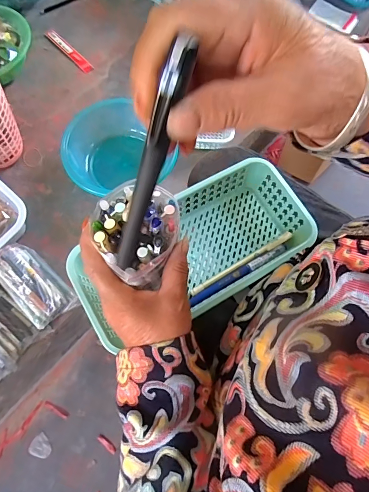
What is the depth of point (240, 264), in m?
0.405
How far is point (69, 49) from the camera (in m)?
0.854
